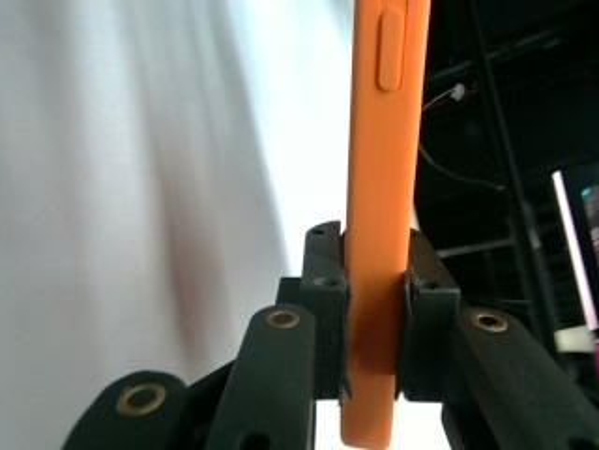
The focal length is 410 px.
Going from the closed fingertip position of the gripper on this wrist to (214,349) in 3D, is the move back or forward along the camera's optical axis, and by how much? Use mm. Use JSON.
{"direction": "forward", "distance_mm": 41}

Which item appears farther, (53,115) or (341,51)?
(341,51)

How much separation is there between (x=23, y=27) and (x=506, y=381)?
148 mm

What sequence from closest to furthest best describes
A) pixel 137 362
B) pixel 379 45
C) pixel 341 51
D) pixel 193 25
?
pixel 379 45 < pixel 137 362 < pixel 193 25 < pixel 341 51

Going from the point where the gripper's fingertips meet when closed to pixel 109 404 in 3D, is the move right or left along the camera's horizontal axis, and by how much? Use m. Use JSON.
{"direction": "left", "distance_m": 0.040}

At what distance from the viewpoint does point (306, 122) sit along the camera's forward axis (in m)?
0.257

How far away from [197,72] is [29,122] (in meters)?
0.081

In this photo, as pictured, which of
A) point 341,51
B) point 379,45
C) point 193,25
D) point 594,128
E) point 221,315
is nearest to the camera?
point 379,45

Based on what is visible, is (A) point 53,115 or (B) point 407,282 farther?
(A) point 53,115

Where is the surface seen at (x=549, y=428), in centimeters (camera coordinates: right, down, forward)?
(2.9, 2.4, 4.6)

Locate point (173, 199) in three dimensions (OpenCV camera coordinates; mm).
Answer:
(-46, -9, 152)

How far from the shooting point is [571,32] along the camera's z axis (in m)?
1.215

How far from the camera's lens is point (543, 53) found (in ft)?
4.162

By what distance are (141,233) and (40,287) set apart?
0.035m

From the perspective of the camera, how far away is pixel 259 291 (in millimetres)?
182

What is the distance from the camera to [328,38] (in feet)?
1.060

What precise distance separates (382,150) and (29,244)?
0.094 meters

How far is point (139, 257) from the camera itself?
135 mm

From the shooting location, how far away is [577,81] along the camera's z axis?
1.208 m

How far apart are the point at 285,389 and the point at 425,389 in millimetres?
37

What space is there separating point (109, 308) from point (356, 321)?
7.9cm

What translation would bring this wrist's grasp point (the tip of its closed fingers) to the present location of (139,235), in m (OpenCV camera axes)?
(-0.068, -0.005, 0.025)

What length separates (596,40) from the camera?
3.816ft

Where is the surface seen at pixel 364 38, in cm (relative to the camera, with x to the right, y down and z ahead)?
(1.1, -3.2, 6.9)

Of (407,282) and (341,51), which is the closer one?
(407,282)

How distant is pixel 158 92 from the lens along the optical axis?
6.20 inches

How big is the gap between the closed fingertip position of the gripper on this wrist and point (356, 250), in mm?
33
